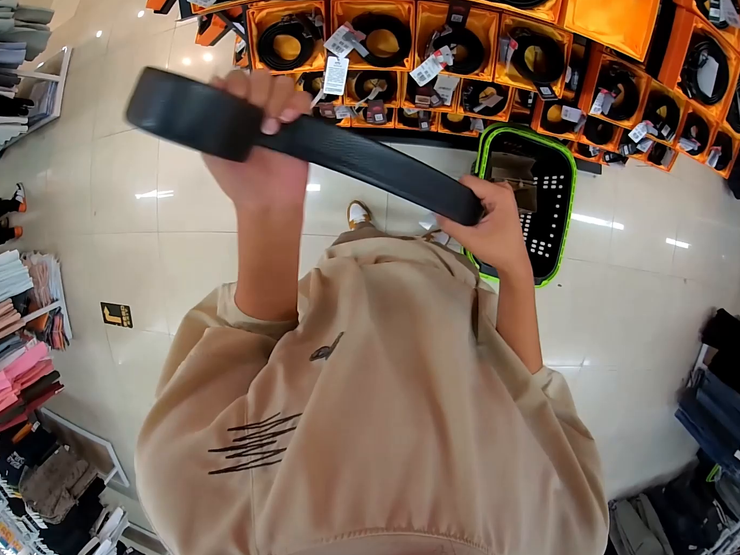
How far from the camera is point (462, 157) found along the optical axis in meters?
1.328

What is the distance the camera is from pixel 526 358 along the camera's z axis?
38.1cm

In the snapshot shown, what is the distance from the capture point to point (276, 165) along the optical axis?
24.1cm

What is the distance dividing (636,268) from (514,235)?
167.1 cm

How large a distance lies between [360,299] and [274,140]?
190 millimetres

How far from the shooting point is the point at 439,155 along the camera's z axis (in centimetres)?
135.3

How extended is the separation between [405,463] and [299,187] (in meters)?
0.228

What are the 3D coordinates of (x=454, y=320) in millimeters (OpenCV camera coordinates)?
(104, 51, 396)

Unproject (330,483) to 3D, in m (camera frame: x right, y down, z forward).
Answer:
(-0.023, 0.126, 0.174)

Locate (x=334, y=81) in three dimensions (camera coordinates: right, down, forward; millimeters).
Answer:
(-61, -365, 541)

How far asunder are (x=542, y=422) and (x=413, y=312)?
20.2 centimetres

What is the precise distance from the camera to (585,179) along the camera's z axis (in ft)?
4.485

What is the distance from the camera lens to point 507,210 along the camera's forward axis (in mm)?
313

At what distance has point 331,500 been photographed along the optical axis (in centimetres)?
16.6

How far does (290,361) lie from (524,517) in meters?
0.239

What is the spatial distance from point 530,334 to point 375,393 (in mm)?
235

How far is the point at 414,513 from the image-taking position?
170mm

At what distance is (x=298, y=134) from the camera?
235 mm
